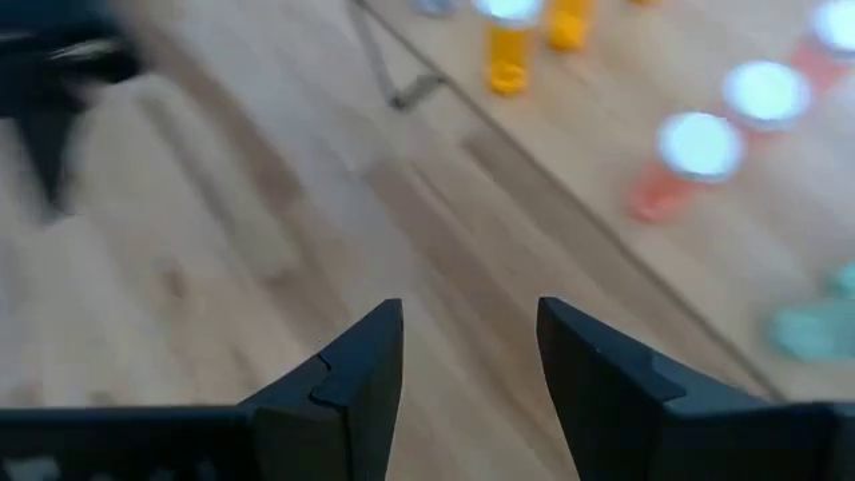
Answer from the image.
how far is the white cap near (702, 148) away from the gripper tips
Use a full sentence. The white cap near (702, 148) is located 18.7cm from the end effector's fingertips.
